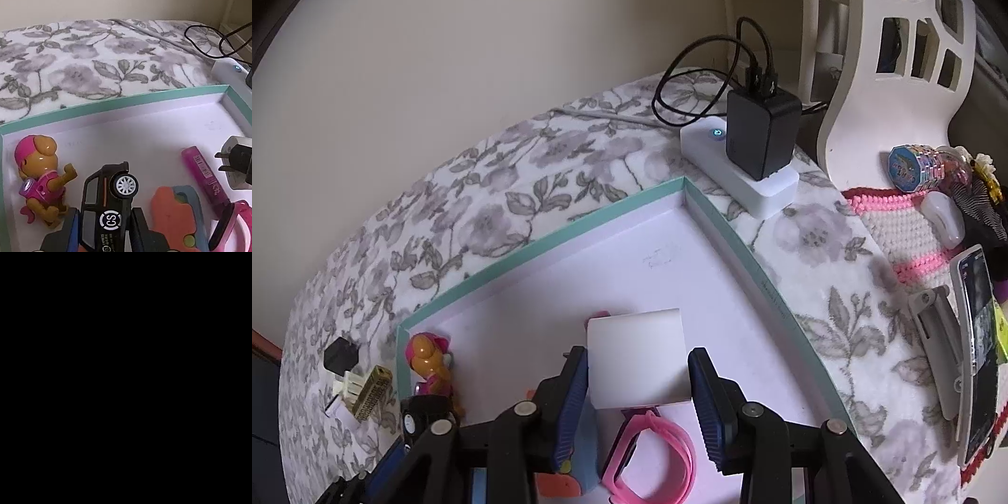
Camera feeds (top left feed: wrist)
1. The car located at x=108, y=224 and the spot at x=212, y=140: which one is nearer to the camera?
the car located at x=108, y=224
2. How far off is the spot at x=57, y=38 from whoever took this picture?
37.6 cm
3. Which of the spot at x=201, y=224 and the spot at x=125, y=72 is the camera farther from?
the spot at x=125, y=72
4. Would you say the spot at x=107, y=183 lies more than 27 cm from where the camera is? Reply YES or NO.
NO
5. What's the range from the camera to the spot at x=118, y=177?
10.9 cm
